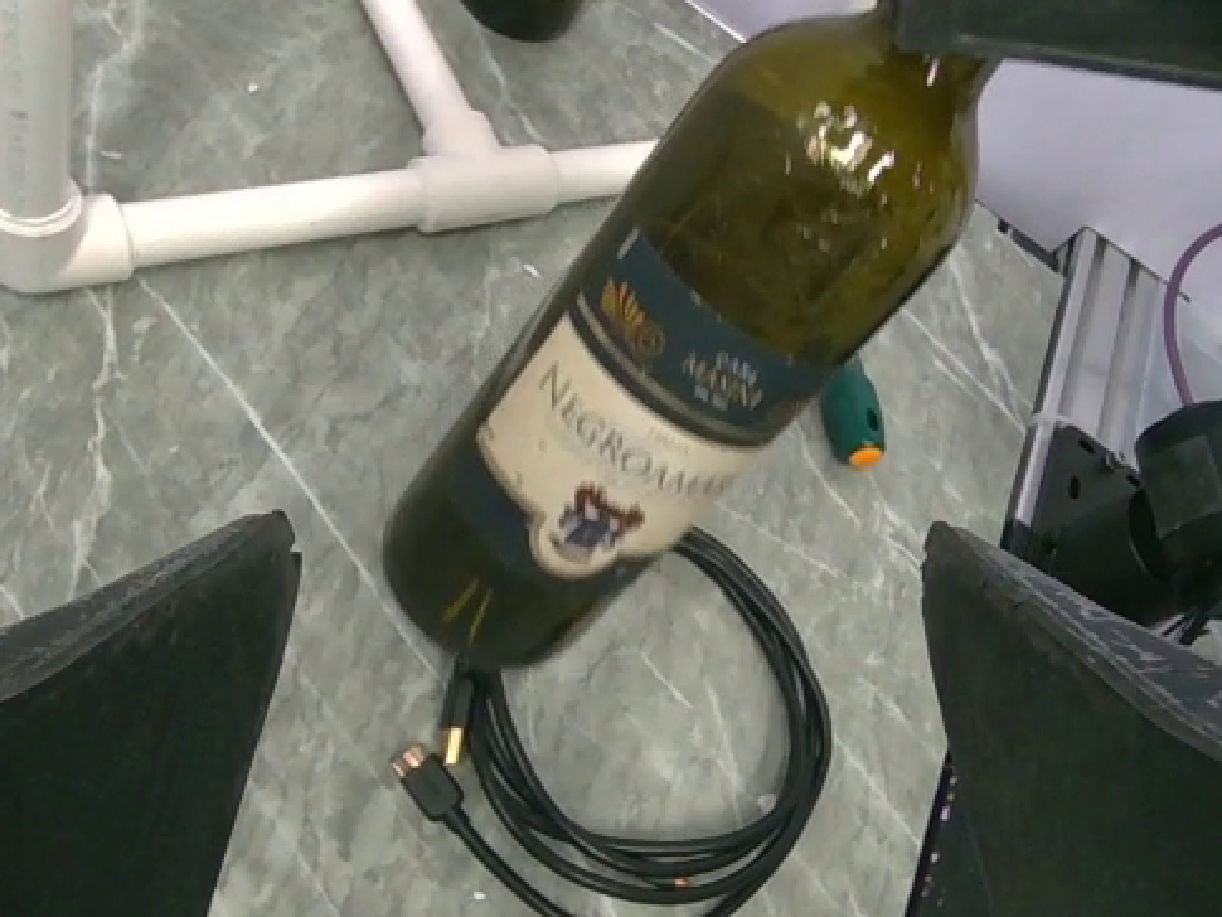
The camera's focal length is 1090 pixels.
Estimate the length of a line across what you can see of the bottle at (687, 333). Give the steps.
Actual span ≈ 6.8 cm
Opposite edges: (583, 253), (794, 416)
Apparent span = √((794 − 583)² + (416 − 253)²) = 267 px
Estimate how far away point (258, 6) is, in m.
0.529
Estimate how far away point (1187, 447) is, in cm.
47.5
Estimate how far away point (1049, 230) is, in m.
0.763
